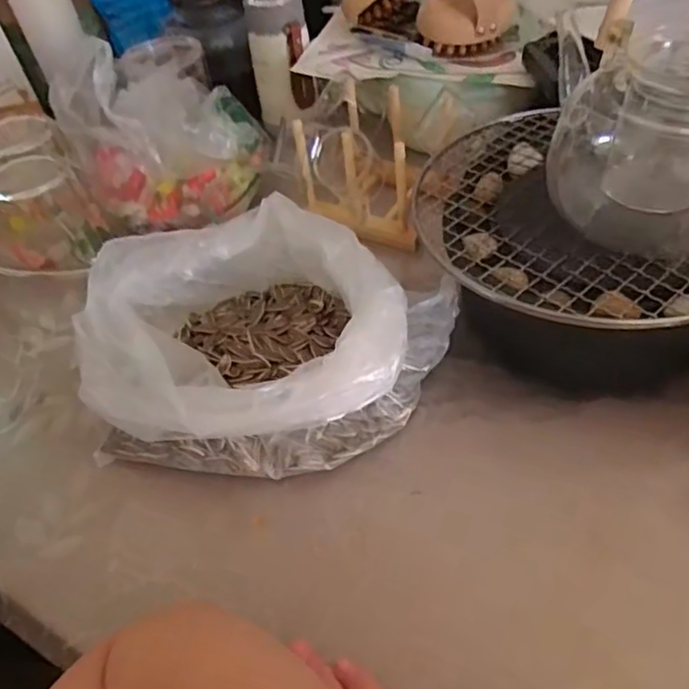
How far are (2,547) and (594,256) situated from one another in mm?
448

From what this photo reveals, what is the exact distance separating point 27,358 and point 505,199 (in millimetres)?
438

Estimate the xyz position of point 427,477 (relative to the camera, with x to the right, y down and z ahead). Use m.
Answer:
(0.059, 0.094, 0.387)

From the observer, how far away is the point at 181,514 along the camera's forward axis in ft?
1.279

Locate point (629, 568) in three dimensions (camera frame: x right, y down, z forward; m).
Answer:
(0.170, 0.134, 0.319)

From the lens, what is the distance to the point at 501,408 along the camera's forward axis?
427mm

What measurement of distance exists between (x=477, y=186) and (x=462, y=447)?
21.3cm

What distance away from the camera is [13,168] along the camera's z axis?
0.627 metres

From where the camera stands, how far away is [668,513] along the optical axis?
341 mm

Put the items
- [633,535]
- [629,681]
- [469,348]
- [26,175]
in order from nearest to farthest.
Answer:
[629,681] → [633,535] → [469,348] → [26,175]

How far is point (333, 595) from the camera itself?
33.1 centimetres

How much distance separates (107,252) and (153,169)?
172 millimetres

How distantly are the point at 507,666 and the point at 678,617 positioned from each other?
0.332 ft

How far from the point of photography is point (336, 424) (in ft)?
1.299

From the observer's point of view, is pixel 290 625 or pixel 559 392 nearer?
pixel 290 625

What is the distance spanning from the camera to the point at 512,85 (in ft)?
2.055

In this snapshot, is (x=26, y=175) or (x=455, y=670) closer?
(x=455, y=670)

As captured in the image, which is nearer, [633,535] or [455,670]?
[455,670]

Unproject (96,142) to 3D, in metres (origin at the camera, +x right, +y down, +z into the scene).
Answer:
(-0.235, -0.187, 0.600)

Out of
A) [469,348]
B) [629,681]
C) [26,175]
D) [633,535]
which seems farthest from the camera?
[26,175]

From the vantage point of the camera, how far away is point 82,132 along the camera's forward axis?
1.908ft

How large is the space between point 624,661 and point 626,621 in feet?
0.071

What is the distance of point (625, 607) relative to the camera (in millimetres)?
302
